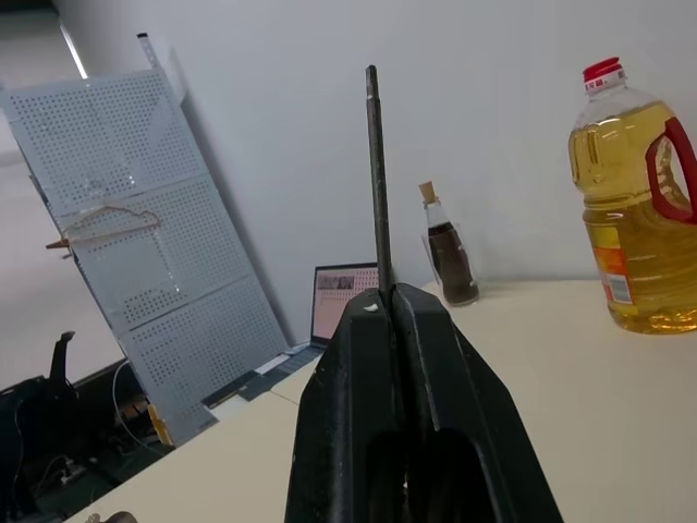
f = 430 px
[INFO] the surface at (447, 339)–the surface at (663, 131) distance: 43 cm
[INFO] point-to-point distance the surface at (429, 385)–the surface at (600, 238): 44 cm
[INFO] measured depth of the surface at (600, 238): 43 cm
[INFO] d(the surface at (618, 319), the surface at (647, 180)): 15 cm
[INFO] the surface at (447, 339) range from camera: 7 cm
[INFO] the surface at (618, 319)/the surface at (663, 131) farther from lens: the surface at (618, 319)
